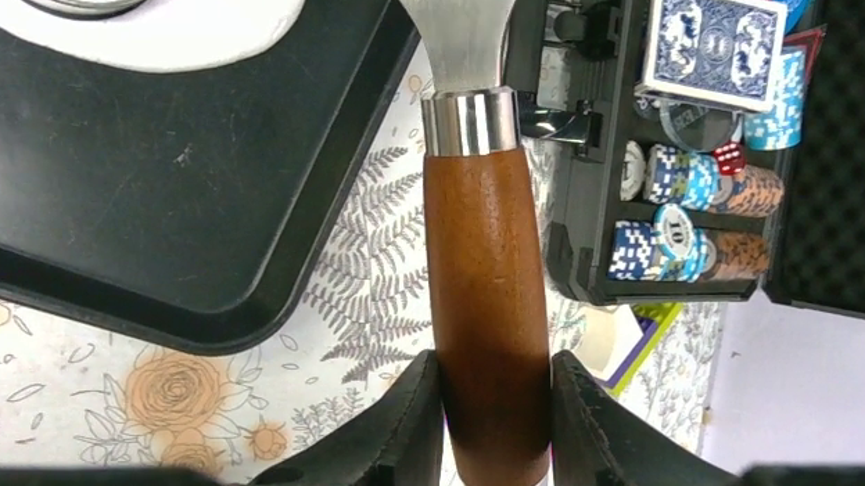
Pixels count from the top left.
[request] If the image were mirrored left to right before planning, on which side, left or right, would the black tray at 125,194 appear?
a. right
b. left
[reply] a
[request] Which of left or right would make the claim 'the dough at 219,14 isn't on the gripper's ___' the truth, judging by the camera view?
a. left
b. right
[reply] b
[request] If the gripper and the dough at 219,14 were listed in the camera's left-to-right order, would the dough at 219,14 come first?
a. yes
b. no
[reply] a
